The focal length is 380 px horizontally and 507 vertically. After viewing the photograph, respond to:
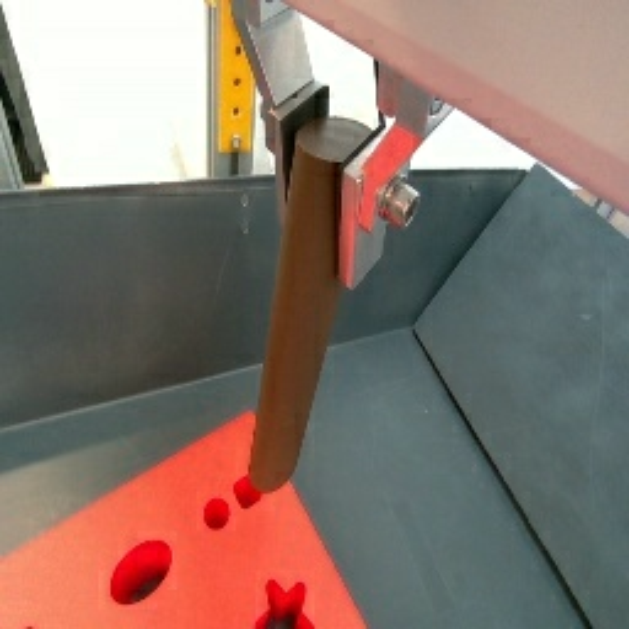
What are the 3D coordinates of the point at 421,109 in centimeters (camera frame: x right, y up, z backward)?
(2.8, 3.8, -9.4)

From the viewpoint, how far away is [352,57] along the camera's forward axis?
0.431 meters

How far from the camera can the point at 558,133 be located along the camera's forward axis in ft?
0.203

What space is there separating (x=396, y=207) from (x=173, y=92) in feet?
1.212

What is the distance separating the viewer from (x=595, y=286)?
375mm

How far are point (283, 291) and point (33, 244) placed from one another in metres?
0.246

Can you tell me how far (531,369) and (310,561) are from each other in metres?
0.274

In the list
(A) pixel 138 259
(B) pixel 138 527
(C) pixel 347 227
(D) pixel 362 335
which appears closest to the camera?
(C) pixel 347 227

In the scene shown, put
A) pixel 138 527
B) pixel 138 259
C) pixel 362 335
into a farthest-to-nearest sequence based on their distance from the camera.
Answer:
1. pixel 362 335
2. pixel 138 259
3. pixel 138 527

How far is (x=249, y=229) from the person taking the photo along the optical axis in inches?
14.14

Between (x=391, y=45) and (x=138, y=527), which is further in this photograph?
(x=138, y=527)

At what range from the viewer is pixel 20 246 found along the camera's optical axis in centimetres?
28.8

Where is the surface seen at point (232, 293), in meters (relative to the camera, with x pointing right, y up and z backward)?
(-0.073, 0.015, -0.375)

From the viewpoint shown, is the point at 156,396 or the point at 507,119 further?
the point at 156,396

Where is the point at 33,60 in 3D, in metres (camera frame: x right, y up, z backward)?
(-0.239, 0.166, -0.331)

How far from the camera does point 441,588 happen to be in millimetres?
317

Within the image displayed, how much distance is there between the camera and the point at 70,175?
388mm

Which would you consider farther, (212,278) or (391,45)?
(212,278)

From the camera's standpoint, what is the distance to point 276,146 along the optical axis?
0.436ft

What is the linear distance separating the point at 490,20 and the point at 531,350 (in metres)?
0.393

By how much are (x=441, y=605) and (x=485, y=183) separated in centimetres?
33.1

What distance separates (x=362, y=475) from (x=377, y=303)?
0.159 meters

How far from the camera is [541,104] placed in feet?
0.204
